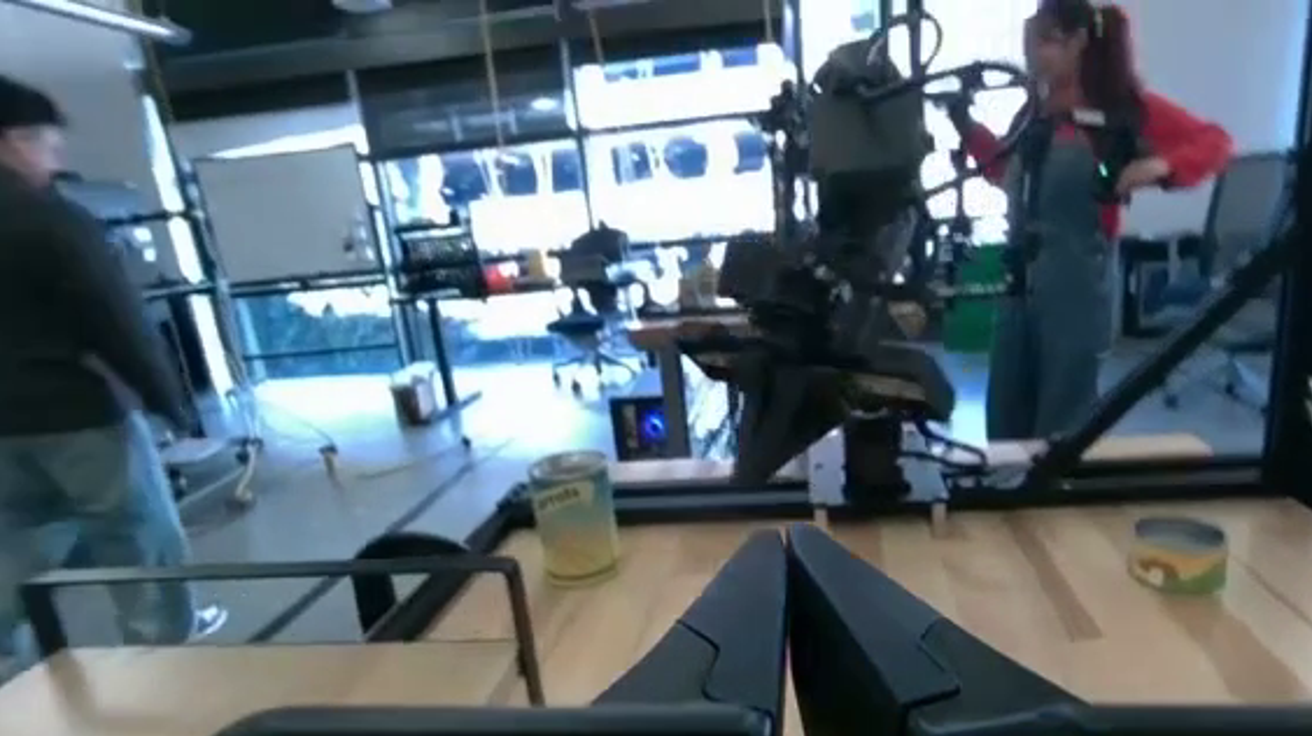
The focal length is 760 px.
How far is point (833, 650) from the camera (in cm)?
7.7
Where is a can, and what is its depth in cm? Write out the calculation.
Location: (569, 476)
Endpoints: (565, 452), (584, 584)
Apparent span = √((584 - 565)² + (584 - 452)²) = 133 px
Physical span ≈ 11.1 cm
Distance = focal length · physical span / apparent span = 760 · 11.1 / 133 = 63.4 cm
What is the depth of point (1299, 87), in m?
0.580
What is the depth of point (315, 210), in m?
3.880
